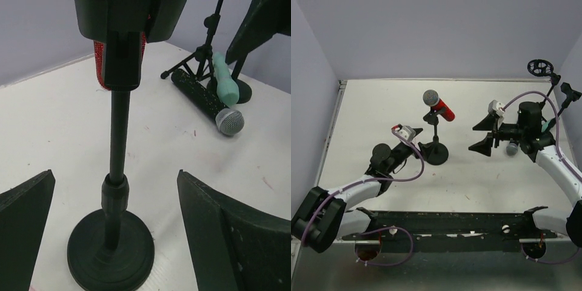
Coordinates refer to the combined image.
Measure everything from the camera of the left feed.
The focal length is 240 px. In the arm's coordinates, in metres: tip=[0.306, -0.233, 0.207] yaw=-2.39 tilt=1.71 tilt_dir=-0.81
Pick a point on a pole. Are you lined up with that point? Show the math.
Pole: pixel (119, 139)
Where the gripper would land if lowered vertically: (112, 278)
Gap right in the picture ≈ 0.002 m
Gap up in the picture ≈ 0.024 m
Picture right, in the arm's axes = (cos(yaw), sin(yaw)) = (cos(-2.39), sin(-2.39)) = (-0.731, -0.683)
Picture up, in the arm's axes = (-sin(yaw), cos(yaw)) = (0.683, -0.731)
Move = gap right × picture right + gap up × picture up = 0.002 × (-0.731, -0.683) + 0.024 × (0.683, -0.731) = (0.015, -0.019) m
New position = tip + move = (0.306, -0.233) + (0.015, -0.019) = (0.321, -0.252) m
Length of the move = √(0.015² + (-0.019)²) = 0.024 m
Lined up (within 0.02 m)? 0.024 ≥ 0.02, so no
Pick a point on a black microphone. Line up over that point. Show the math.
Black microphone: pixel (199, 97)
Where the gripper would land if lowered vertically: (112, 278)
Gap right in the picture ≈ 0.176 m
Gap up in the picture ≈ 0.363 m
Picture right, in the arm's axes = (cos(yaw), sin(yaw)) = (cos(-2.39), sin(-2.39)) = (-0.731, -0.683)
Picture up, in the arm's axes = (-sin(yaw), cos(yaw)) = (0.683, -0.731)
Move = gap right × picture right + gap up × picture up = 0.176 × (-0.731, -0.683) + 0.363 × (0.683, -0.731) = (0.119, -0.386) m
New position = tip + move = (0.306, -0.233) + (0.119, -0.386) = (0.425, -0.619) m
Length of the move = √(0.119² + (-0.386)²) = 0.404 m
Lined up before the move (within 0.02 m)? 0.404 ≥ 0.02, so no
